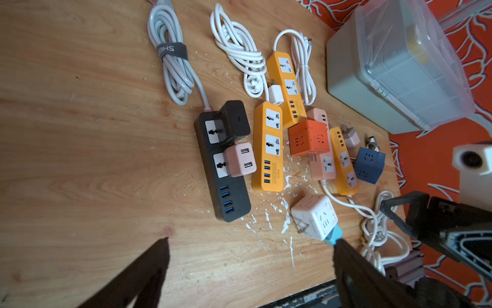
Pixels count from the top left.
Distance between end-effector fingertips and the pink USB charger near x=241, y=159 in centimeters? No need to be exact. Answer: 14 cm in a straight line.
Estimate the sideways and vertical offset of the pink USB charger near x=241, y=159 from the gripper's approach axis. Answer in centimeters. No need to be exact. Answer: Shift 1 cm left and 3 cm down.
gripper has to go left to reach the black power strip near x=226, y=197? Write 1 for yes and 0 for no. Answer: 1
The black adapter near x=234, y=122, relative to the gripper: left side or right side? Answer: Left for the black adapter near x=234, y=122.
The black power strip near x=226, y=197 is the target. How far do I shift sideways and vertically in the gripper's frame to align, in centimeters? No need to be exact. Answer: Go 3 cm left and 8 cm down.
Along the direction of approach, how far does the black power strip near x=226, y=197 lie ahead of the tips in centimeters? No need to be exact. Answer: Still 13 cm.
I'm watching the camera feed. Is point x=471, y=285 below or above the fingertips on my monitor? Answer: Point x=471, y=285 appears below the fingertips in the 2D image.
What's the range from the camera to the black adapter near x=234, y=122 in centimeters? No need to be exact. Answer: That's 23 cm.
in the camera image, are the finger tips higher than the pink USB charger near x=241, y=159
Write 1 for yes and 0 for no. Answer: 0.
